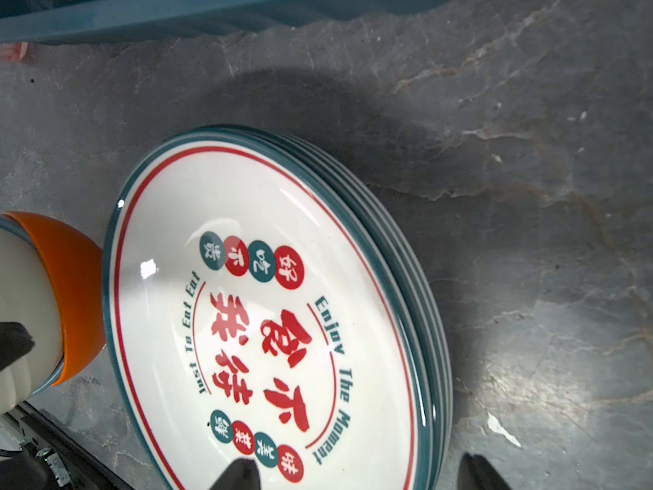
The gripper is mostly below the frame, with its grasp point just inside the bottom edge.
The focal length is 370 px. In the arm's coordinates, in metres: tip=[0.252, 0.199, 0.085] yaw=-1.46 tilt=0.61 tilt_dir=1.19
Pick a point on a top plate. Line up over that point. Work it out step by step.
Top plate: pixel (260, 353)
Spot straight below the gripper: (409, 403)
Error right in the image ≈ -0.085 m
Error up in the image ≈ -0.008 m (as if seen from straight overhead; perspective puts the point's pixel above the landing spot)
Image right, in the arm's axes = (cos(yaw), sin(yaw)) = (cos(-1.46), sin(-1.46)) = (0.111, -0.994)
Image up, in the arm's axes = (-sin(yaw), cos(yaw)) = (0.994, 0.111)
Move = error right × image right + error up × image up = -0.085 × (0.111, -0.994) + (-0.008) × (0.994, 0.111) = (-0.017, 0.084) m
New position = tip + move = (0.252, 0.199) + (-0.017, 0.084) = (0.235, 0.283) m
Length of the move = √((-0.017)² + 0.084²) = 0.086 m
Lined up before moving (within 0.02 m)? 0.086 ≥ 0.02, so no
